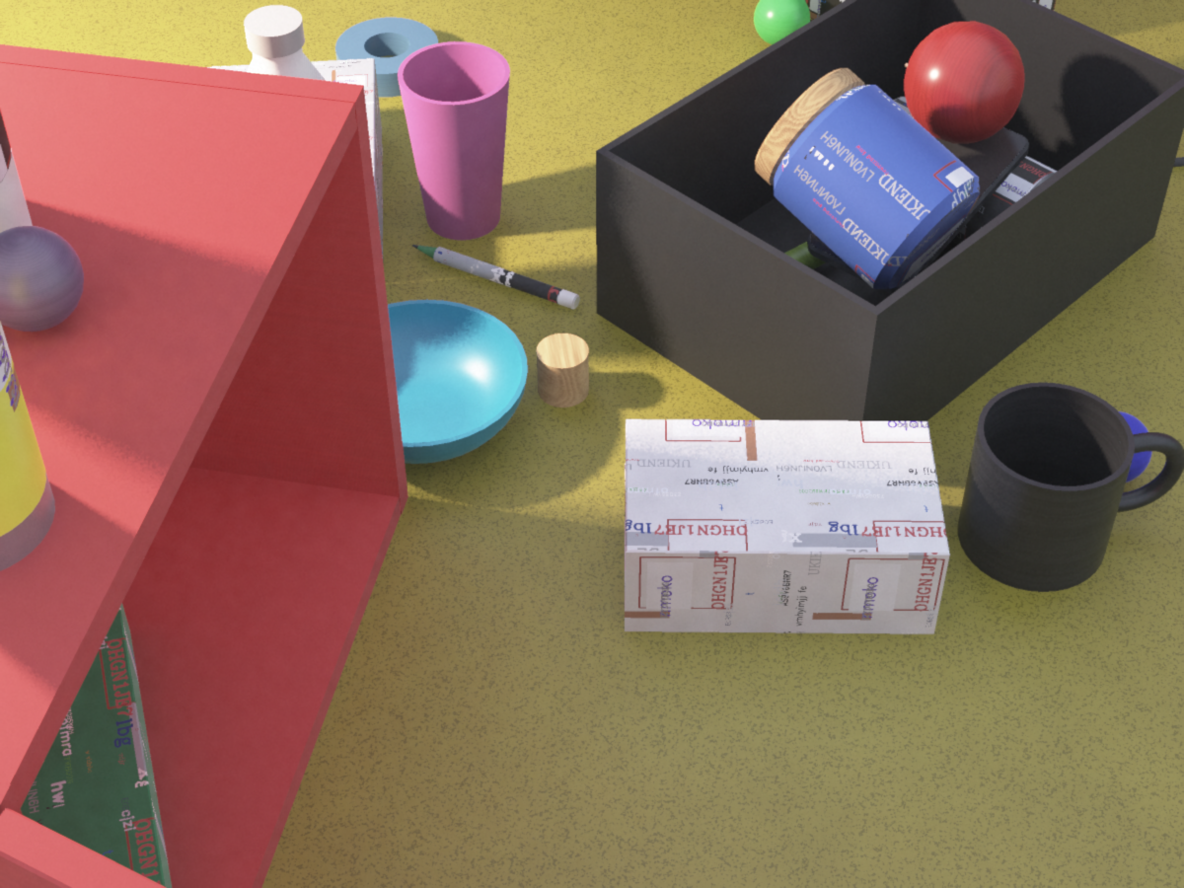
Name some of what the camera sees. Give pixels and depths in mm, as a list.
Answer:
- cylinder (562,370): 1039 mm
- cup (458,133): 1101 mm

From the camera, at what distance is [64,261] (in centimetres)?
68.7

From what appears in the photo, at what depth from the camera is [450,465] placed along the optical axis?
3.369 ft

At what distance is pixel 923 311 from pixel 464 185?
0.313m

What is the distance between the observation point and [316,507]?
986mm

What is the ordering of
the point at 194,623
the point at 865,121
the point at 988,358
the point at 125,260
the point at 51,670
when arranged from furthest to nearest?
the point at 988,358, the point at 865,121, the point at 194,623, the point at 125,260, the point at 51,670

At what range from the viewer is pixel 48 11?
136.1 centimetres

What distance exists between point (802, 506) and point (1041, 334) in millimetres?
264

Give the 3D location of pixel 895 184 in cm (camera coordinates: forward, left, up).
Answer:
(98.7, -16.2, 13.9)

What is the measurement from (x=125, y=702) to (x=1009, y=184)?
0.593 metres

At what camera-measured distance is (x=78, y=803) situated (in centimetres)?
80.9

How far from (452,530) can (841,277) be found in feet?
1.011

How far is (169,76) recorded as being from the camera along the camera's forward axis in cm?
82.7

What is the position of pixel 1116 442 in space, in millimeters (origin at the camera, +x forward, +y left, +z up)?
(949, -270, 1)

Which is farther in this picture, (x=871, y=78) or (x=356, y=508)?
(x=871, y=78)

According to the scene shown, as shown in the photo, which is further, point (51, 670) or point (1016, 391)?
point (1016, 391)

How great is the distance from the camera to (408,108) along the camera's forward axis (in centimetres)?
110.3

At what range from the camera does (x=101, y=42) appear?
4.365 ft
